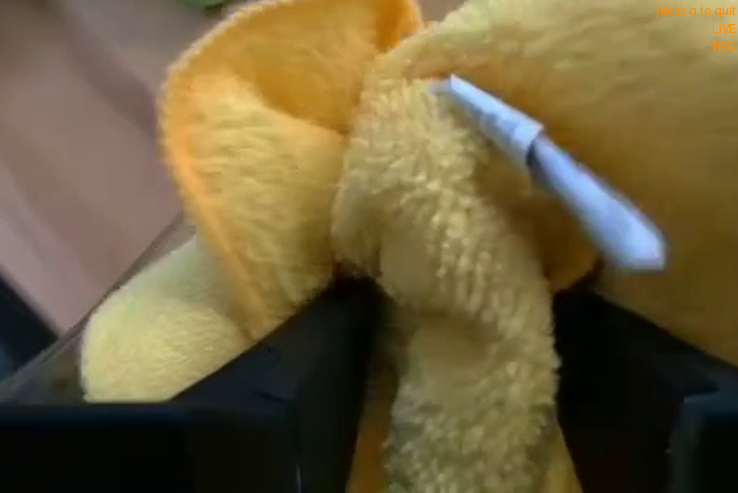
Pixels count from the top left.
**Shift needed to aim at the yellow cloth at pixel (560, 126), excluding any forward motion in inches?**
Right: 0.5 inches, up: 1.6 inches.

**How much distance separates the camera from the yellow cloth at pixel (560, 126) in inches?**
3.1 inches.

